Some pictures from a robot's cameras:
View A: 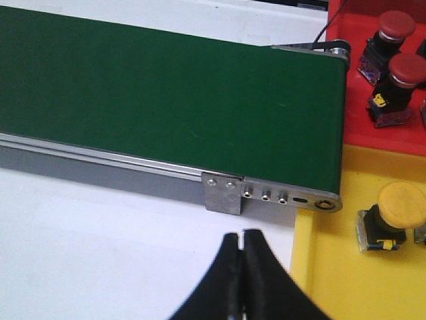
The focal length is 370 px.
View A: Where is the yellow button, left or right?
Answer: right
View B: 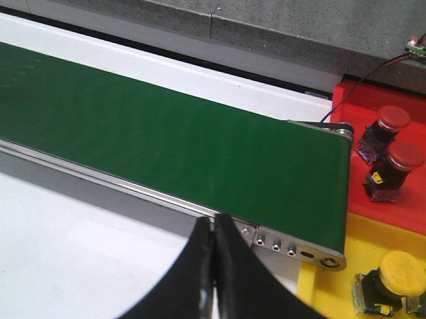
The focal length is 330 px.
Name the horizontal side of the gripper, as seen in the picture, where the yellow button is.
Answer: right
